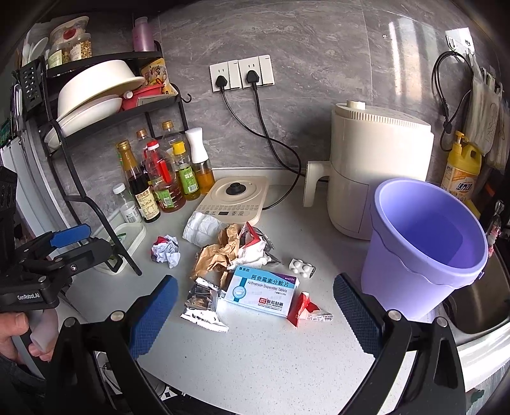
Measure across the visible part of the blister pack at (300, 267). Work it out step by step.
Real size ≈ 4.5 cm
Opposite edges: (289, 262), (313, 273)
Size in pixels = √((313 - 289)² + (273 - 262)²) = 26 px
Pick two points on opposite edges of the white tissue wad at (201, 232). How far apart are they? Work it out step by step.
Real size ≈ 7.4 cm
Opposite edges: (195, 245), (211, 215)
Size in pixels = √((211 - 195)² + (245 - 215)²) = 34 px
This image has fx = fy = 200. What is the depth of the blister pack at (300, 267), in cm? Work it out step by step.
Depth = focal length · real size / size in pixels = 200 · 4.5 / 26 = 34.6 cm
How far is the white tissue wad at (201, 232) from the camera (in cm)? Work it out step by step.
Depth = focal length · real size / size in pixels = 200 · 7.4 / 34 = 43.5 cm
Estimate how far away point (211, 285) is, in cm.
31.2
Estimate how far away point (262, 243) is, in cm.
35.8
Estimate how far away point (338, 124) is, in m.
0.287
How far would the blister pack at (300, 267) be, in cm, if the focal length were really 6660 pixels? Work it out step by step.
Depth = focal length · real size / size in pixels = 6660 · 4.5 / 26 = 1152.7 cm
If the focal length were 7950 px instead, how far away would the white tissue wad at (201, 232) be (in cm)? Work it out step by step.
Depth = focal length · real size / size in pixels = 7950 · 7.4 / 34 = 1730.3 cm
